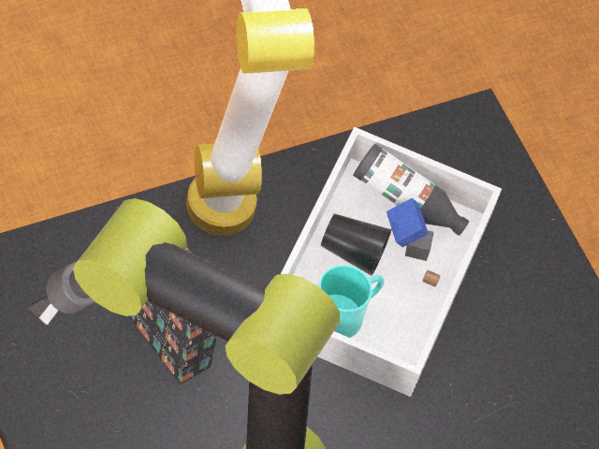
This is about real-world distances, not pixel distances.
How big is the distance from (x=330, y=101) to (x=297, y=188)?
0.980 meters

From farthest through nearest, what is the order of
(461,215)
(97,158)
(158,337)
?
1. (97,158)
2. (461,215)
3. (158,337)

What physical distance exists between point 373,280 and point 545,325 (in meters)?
0.303

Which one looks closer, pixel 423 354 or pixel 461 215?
pixel 423 354

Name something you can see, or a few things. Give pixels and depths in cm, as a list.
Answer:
- box [407, 223]: 357.9 cm
- mug [350, 295]: 356.9 cm

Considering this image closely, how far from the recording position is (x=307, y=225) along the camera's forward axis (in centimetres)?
355.9

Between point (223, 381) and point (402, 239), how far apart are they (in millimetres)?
370

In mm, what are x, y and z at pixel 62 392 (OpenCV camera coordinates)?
(-362, 256, 3430)

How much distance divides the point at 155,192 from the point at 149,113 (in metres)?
0.941

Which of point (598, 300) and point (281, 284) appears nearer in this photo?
point (281, 284)

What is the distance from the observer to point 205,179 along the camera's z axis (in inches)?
137.91

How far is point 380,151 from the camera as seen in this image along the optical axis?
363.5 cm

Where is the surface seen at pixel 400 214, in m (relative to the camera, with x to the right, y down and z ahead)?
(0.161, -0.016, 3.592)

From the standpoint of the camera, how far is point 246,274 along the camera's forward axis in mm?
3585

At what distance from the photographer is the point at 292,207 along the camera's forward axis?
3664mm

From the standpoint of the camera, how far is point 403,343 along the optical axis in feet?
11.655

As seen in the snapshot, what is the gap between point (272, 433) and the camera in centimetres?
307.4

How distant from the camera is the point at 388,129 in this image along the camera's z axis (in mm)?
3771
